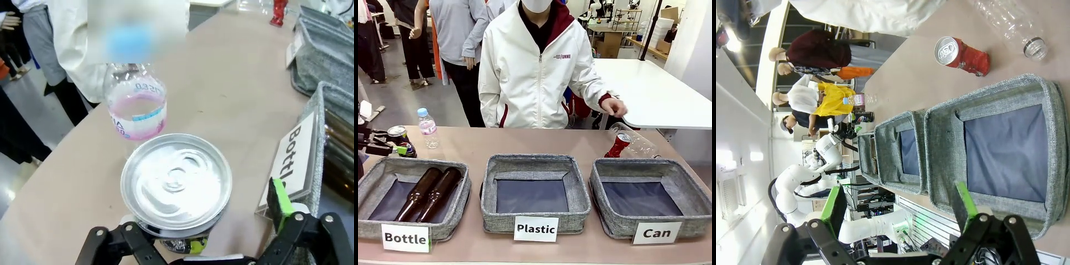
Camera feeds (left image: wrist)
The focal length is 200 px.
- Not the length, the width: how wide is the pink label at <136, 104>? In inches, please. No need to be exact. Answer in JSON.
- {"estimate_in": 2}
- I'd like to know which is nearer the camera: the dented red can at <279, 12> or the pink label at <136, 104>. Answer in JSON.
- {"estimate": "pink label"}
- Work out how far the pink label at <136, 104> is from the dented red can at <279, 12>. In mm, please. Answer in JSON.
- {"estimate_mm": 712}
